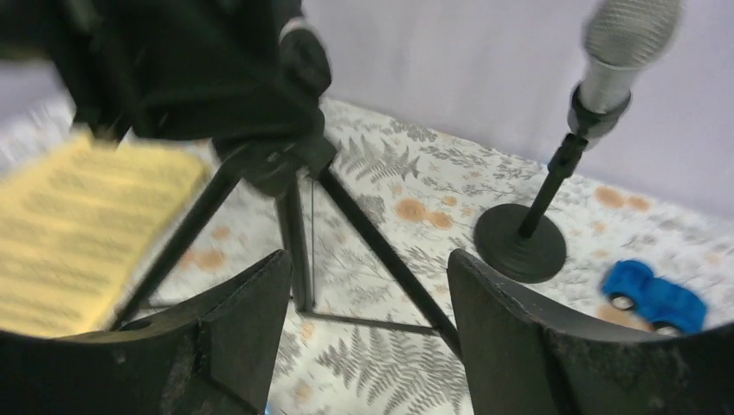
Relative to the round-based holder at pixel (526,258), the gripper is on the left.
the silver microphone at pixel (633,25) is the destination; in depth from the camera, the round-based holder at pixel (526,258) goes closer
The way the round-based holder at pixel (526,258) must go, vertically in the frame, to land at the silver microphone at pixel (633,25) is up.
Direction to move the gripper sideways, toward the silver microphone at pixel (633,25): right.
